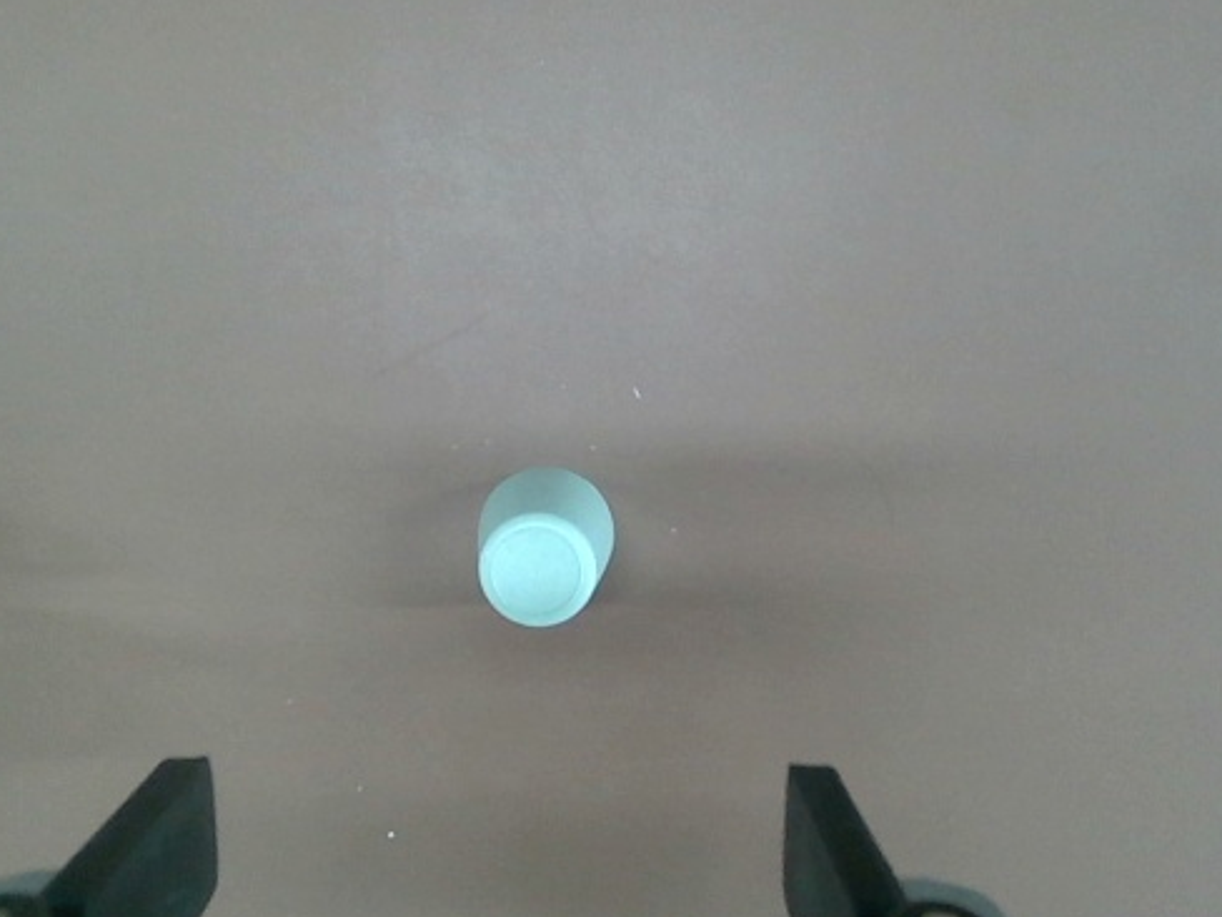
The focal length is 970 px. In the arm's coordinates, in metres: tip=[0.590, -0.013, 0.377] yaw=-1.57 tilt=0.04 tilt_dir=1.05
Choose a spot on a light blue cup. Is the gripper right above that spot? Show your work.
Light blue cup: pixel (544, 519)
Going straight down, the gripper lands at: (569, 480)
Gap right in the image ≈ -0.010 m
Gap up in the image ≈ -0.010 m
Image right, in the arm's axes = (cos(yaw), sin(yaw)) = (cos(-1.57), sin(-1.57)) = (0.001, -1.000)
Image up, in the arm's axes = (-sin(yaw), cos(yaw)) = (1.000, 0.001)
Move = gap right * image right + gap up * image up = -0.010 * (0.001, -1.000) + (-0.010) * (1.000, 0.001) = (-0.010, 0.010) m
Goal = tip + move = (0.590, -0.013) + (-0.010, 0.010) = (0.580, -0.003) m
Length of the move = sqrt((-0.010)^2 + 0.010^2) = 0.014 m
Lined up (within 0.02 m)? 0.014 < 0.02, so yes
